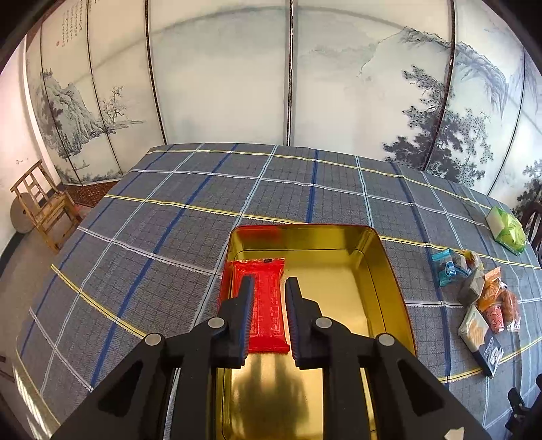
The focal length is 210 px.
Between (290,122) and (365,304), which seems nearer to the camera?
(365,304)

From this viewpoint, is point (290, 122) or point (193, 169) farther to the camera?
point (290, 122)

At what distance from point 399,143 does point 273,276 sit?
623 mm

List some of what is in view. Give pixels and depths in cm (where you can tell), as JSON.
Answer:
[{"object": "folding screen", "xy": [220, 85], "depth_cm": 53.7}, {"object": "wooden chair", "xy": [47, 206]}, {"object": "gold tin", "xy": [390, 271], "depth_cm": 19.6}, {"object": "red snack packet", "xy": [268, 305], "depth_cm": 21.3}]

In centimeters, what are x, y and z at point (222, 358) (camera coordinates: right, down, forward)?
(-1.7, 4.7, 6.5)

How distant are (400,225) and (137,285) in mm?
422

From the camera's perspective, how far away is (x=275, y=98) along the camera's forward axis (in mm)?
552

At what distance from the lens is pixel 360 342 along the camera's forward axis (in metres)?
0.069

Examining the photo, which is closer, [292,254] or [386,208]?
[292,254]

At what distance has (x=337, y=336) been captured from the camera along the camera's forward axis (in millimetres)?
68

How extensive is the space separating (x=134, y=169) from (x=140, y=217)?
0.778ft

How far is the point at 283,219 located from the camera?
12.62 inches

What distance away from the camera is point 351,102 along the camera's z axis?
50.6cm

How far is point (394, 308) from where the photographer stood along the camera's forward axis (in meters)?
0.179

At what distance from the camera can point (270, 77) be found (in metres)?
0.502

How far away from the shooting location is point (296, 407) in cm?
14.4

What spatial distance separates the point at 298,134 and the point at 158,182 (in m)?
0.456

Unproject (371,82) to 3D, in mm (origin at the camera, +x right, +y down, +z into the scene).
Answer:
(294, -430, 439)
